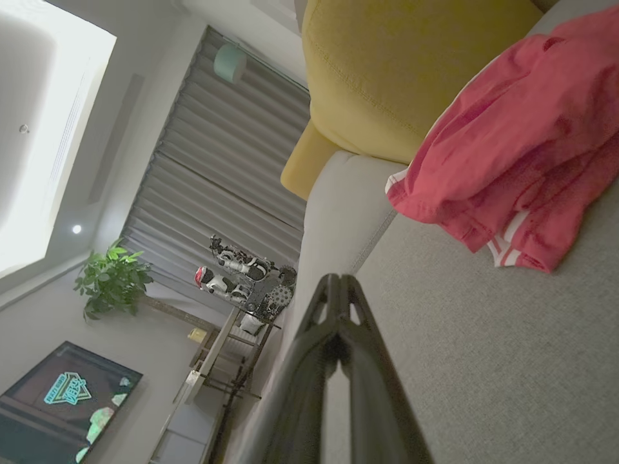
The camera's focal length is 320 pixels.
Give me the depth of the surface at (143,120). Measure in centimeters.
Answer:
About 376.1cm.
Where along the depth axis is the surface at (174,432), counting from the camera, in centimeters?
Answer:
Estimated at 222.7cm.
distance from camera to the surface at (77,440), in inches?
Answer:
Estimated at 84.0in.
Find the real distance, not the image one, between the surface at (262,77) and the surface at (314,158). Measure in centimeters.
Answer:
Roughly 134.1cm.
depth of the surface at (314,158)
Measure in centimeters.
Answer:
The surface at (314,158) sits about 291.3cm away.
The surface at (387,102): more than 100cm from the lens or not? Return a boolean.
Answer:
False
